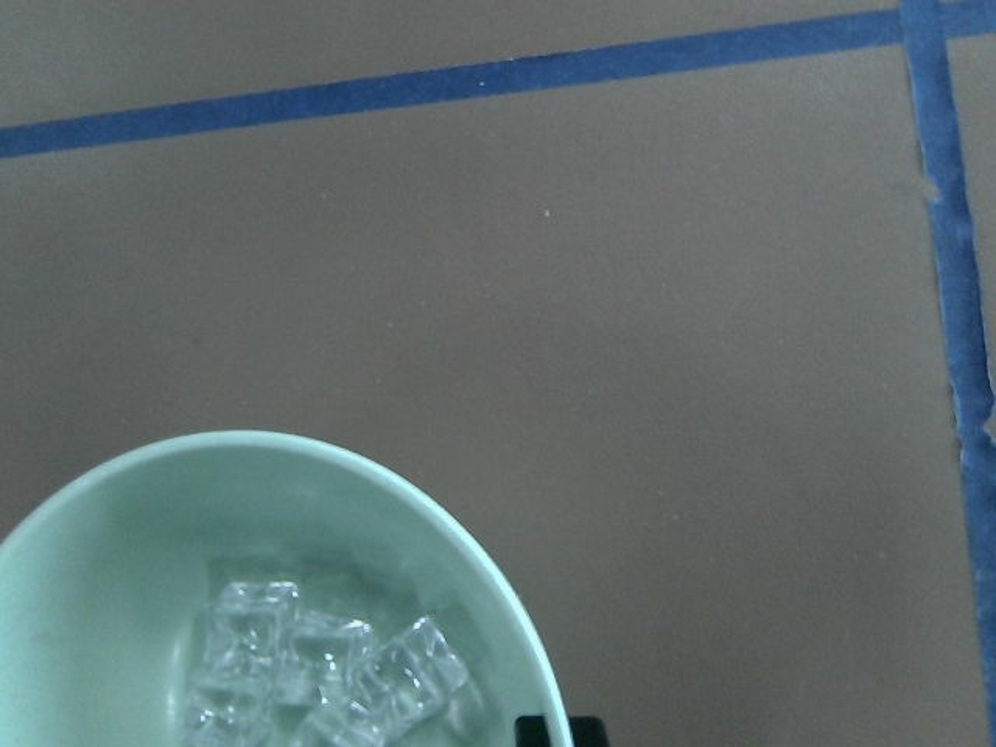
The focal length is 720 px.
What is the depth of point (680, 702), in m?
0.17
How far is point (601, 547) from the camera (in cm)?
18.0
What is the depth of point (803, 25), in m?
0.19
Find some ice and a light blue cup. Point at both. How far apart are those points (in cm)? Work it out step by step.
Ice: pixel (327, 645), depth: about 18.3 cm
Light blue cup: pixel (109, 571), depth: about 17.5 cm
Offset across the image: about 5.5 cm
Depth offset = 18.3 - 17.5 = 0.8 cm
Distance = sqrt(offset across the image^2 + depth offset^2) = sqrt(5.5^2 + 0.8^2) = 5.6 cm
